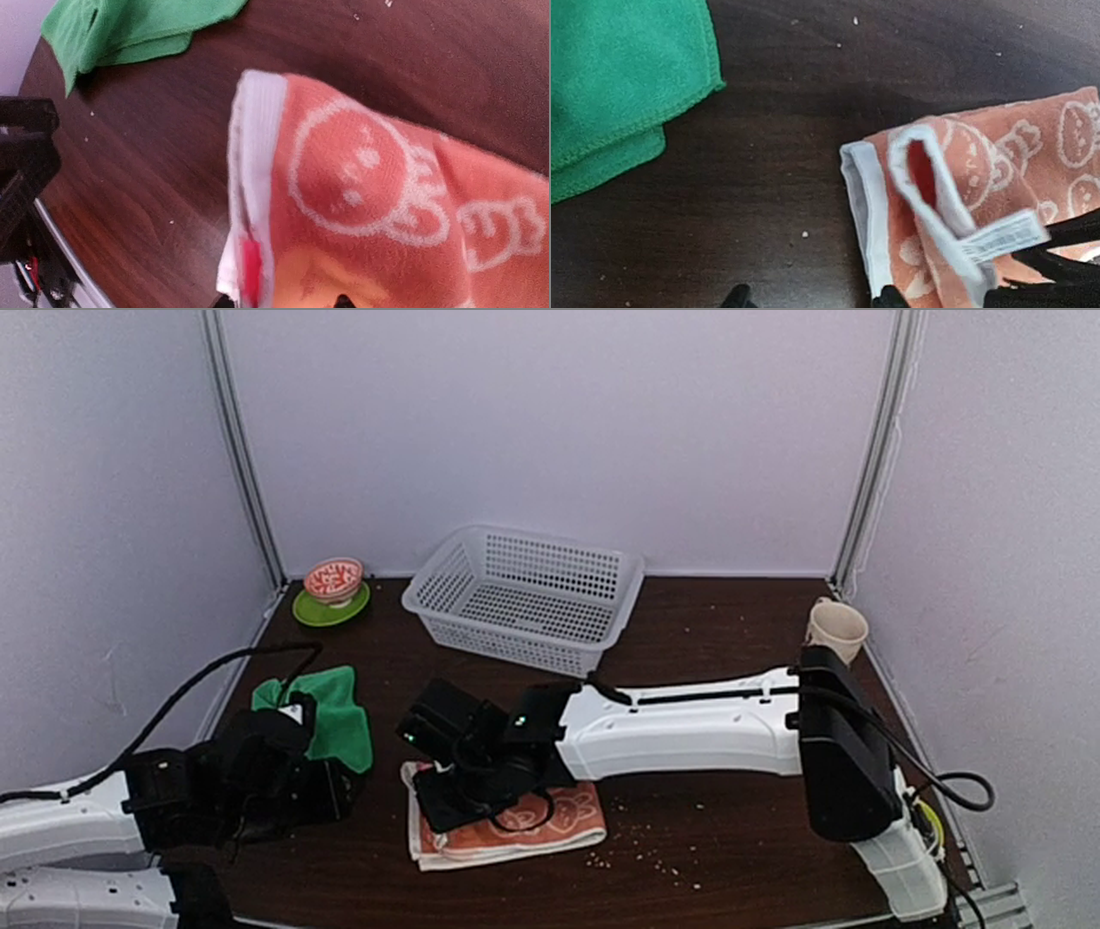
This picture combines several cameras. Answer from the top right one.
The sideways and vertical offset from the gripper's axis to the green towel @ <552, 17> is 13.0 cm left and 5.5 cm up.
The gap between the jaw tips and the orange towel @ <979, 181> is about 12.4 cm.
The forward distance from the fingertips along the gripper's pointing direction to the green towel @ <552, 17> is 10.2 cm.
